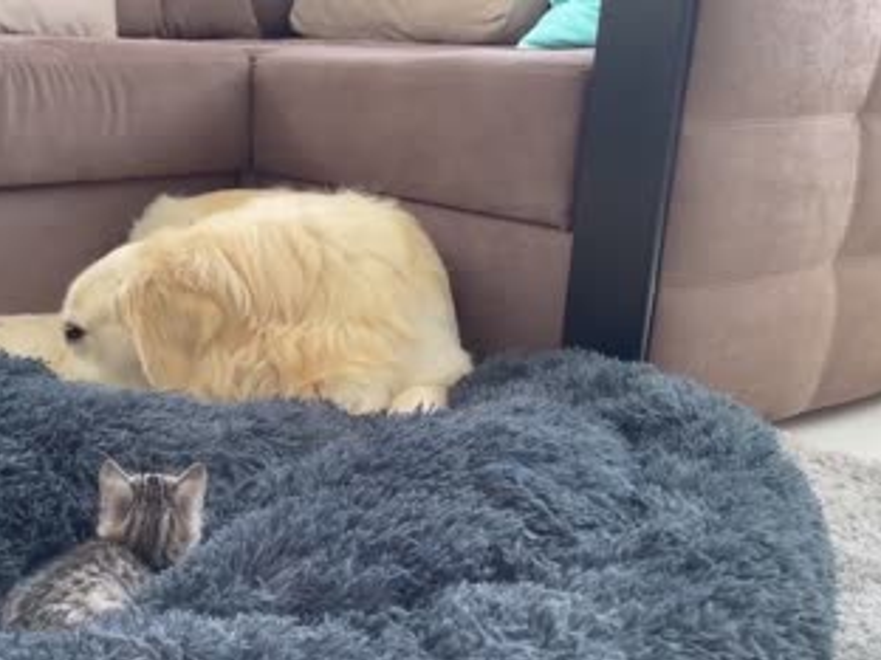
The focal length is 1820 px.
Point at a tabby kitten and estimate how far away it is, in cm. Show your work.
Position in the image: (114, 551)
Endpoints: (12, 627), (204, 472)
Size in the image = √((204 - 12)² + (627 - 472)²) = 247 px
Actual size ≈ 17.0 cm
Distance = focal length · actual size / size in the image = 1820 · 17.0 / 247 = 125.3 cm
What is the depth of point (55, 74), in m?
1.809
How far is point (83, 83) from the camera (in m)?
1.821
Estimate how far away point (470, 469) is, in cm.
126.0
